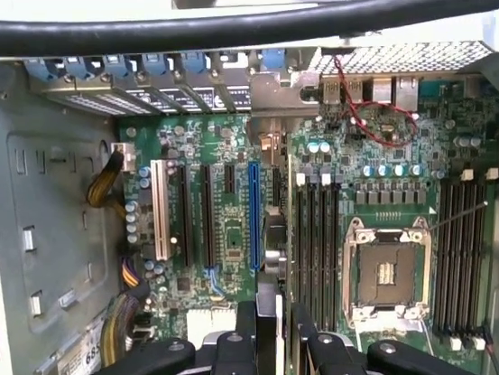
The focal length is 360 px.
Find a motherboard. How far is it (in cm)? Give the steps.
Position in the image: (381, 225)
Opposite edges: (125, 200), (492, 228)
Apparent size = sqrt((492 - 125)^2 + (228 - 200)^2) = 368 px
Actual size: about 32.1 cm
Distance from the camera = focal length * actual size / apparent size = 360 * 32.1 / 368 = 31.4 cm
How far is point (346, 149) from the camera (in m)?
0.30
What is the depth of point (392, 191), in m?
0.30
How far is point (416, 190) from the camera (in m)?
0.30
